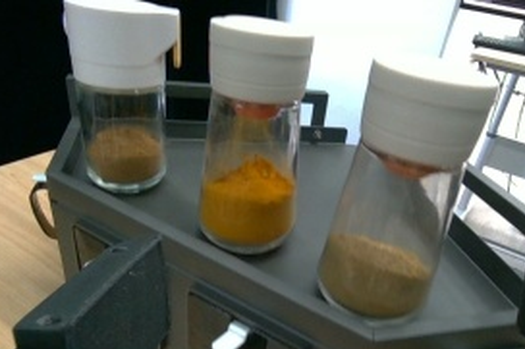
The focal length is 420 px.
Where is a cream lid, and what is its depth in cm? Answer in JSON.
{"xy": [431, 95], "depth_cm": 16.6}
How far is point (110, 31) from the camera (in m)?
0.253
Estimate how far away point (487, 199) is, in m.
0.298
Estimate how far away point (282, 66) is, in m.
0.217
